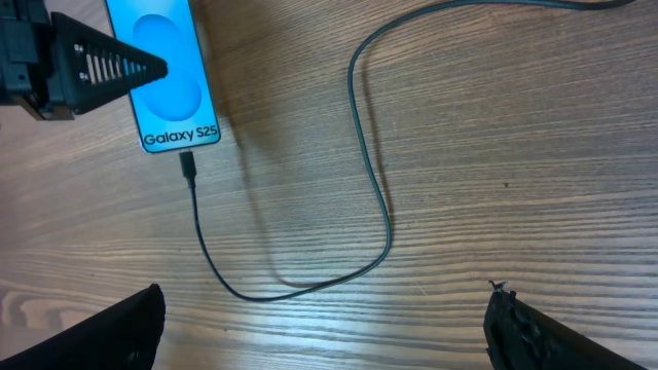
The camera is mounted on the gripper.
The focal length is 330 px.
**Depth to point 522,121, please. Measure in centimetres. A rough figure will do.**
About 23 centimetres.

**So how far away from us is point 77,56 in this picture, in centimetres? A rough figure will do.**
About 24 centimetres.

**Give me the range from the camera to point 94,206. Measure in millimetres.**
About 453 millimetres.

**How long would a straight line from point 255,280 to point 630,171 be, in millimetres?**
About 328 millimetres.

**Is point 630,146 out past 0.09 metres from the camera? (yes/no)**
Yes.

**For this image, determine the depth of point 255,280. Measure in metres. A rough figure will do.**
About 0.36 metres.

